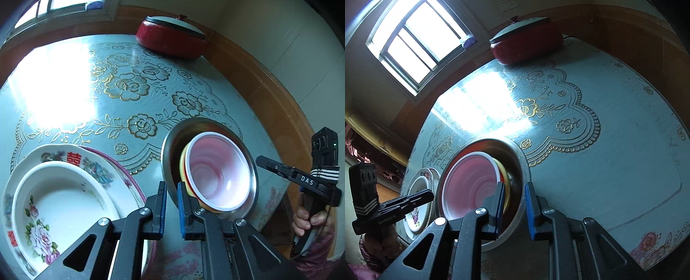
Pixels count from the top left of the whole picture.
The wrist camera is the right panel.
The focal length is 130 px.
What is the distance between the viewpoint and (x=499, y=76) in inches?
18.31

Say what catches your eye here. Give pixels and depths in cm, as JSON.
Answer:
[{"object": "pink bowl", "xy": [469, 185], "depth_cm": 17.9}]

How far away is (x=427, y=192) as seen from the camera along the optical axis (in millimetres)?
189

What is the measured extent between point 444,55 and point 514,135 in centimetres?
162.3

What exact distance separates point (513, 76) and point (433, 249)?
0.483 meters

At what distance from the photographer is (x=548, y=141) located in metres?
0.221

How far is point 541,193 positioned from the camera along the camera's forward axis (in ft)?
0.599

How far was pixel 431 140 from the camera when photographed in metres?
0.470

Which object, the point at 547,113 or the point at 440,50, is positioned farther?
the point at 440,50

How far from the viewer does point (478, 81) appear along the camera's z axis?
1.815 ft

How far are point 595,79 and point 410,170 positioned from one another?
74.8cm

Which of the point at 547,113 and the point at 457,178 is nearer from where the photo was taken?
the point at 457,178

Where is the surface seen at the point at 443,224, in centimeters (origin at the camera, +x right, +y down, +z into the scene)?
(-4.2, 4.4, 6.1)

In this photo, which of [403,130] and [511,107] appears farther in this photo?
[403,130]

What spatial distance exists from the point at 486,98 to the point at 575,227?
43.5 centimetres

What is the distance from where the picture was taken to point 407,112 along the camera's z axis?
155.7cm

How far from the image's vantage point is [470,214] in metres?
0.073

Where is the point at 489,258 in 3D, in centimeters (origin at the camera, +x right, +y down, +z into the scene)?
(-4.1, 17.6, 15.8)
